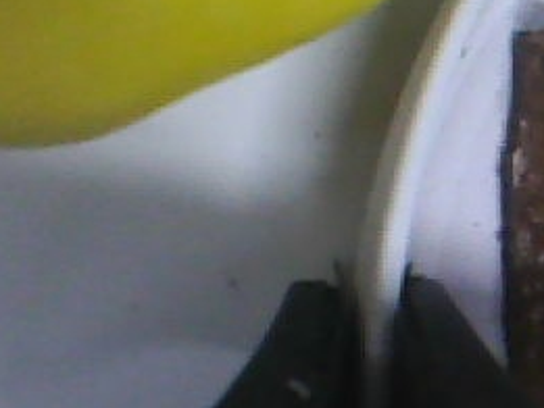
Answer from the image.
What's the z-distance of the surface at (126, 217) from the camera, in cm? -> 12.7 cm or so.
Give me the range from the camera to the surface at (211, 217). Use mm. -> 134 mm, roughly.
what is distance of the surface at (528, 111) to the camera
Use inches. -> Approximately 6.0 in.
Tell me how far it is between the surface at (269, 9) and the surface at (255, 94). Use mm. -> Straight line: 58 mm.
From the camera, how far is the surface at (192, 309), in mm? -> Somewhere near 132 mm.
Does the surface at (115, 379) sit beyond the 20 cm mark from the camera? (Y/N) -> N.
